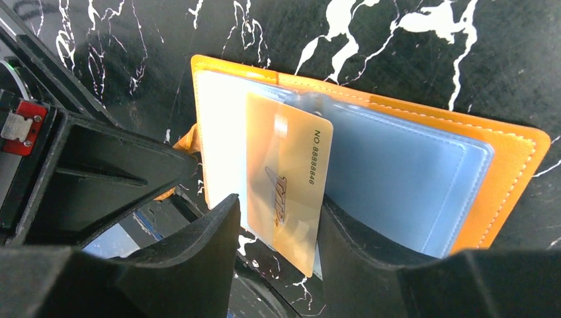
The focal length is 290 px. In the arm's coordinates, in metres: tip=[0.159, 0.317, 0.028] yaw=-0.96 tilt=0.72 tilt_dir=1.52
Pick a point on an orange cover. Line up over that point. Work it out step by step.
Orange cover: pixel (518, 142)
Where the gripper would land: (277, 198)
Offset right in the image ≈ 0.089 m
Offset up in the image ≈ 0.047 m
Image right, in the arm's axes = (cos(yaw), sin(yaw)) = (cos(-0.96), sin(-0.96)) = (0.574, -0.819)
Image up, in the arm's axes = (-sin(yaw), cos(yaw)) = (0.819, 0.574)
Move = offset right × image right + offset up × image up = 0.089 × (0.574, -0.819) + 0.047 × (0.819, 0.574) = (0.090, -0.046) m
New position = tip + move = (0.159, 0.317) + (0.090, -0.046) = (0.249, 0.271) m
Length of the move = √(0.090² + (-0.046)²) = 0.101 m
Already lined up (within 0.02 m)? 0.101 ≥ 0.02, so no
